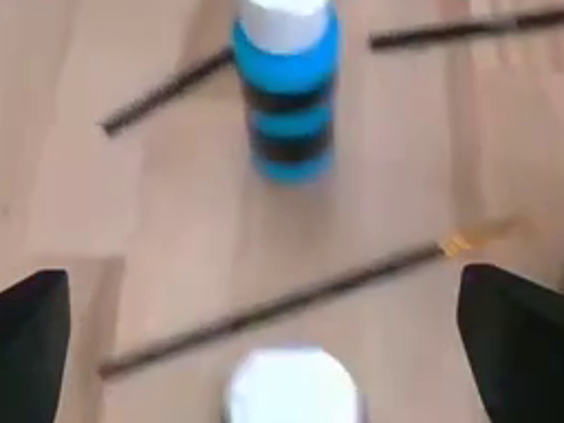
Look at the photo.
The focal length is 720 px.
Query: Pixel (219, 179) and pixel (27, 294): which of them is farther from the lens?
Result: pixel (219, 179)
